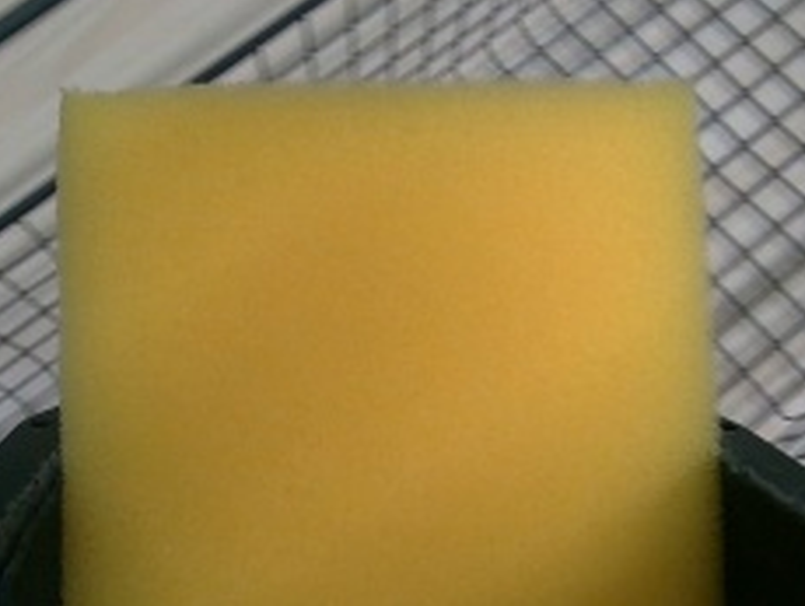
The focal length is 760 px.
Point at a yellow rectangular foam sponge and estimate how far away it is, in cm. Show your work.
Position in the image: (386, 450)
Opposite edges: (64, 450), (715, 450)
Size in the image = 715 - 64 = 651 px
Actual size ≈ 6.7 cm
Distance from the camera = focal length × actual size / size in the image = 760 × 6.7 / 651 = 7.8 cm
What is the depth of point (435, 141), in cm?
7.6
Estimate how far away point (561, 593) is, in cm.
7.6
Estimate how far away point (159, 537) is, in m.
0.075
